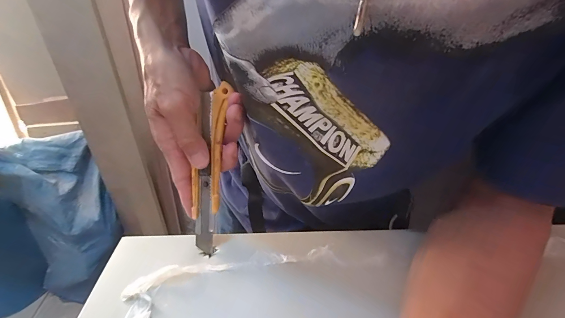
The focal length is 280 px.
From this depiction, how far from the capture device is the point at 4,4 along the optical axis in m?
1.039

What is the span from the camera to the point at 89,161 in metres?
1.099

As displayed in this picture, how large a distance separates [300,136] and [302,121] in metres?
0.013

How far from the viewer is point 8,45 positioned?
3.520 ft

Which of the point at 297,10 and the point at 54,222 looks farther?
the point at 54,222

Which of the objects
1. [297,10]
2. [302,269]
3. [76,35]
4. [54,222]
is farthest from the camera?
[54,222]

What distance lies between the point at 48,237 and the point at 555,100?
150.1 cm

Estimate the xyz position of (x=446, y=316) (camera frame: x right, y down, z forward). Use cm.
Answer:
(10.6, 10.2, 17.7)

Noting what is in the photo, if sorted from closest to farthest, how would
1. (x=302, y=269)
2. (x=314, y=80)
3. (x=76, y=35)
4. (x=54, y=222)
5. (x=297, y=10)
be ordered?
(x=297, y=10), (x=314, y=80), (x=302, y=269), (x=76, y=35), (x=54, y=222)

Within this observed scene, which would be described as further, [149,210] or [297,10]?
[149,210]

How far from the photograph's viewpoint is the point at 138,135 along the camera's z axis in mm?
1066

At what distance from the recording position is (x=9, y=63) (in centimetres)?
108.4

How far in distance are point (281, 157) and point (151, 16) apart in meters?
0.177

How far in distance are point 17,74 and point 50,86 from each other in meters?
0.114

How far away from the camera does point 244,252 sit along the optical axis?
0.276 metres

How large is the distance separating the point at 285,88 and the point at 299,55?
0.032m

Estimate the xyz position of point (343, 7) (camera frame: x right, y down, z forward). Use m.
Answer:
(0.033, -0.080, 0.146)

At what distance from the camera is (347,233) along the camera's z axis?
292 mm

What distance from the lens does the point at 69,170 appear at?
3.599ft

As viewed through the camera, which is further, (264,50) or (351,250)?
(351,250)

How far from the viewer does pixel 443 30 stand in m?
0.141

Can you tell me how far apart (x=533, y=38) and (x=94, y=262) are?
1.378 m

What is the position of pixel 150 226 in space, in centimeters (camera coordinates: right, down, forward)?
(-57.9, 29.6, 120.4)
